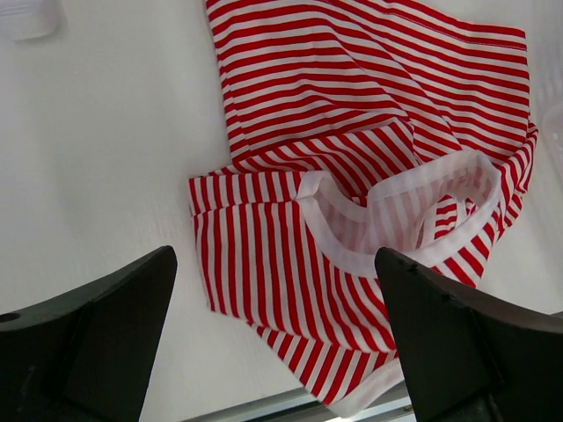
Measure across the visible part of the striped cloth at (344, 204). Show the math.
True size ≈ 26.9 cm
Edge pixels: (190, 189), (513, 221)
Size in the image = √((513 − 190)² + (221 − 189)²) = 325 px
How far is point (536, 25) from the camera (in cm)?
29.6
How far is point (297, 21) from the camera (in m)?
0.249
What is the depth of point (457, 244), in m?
0.173
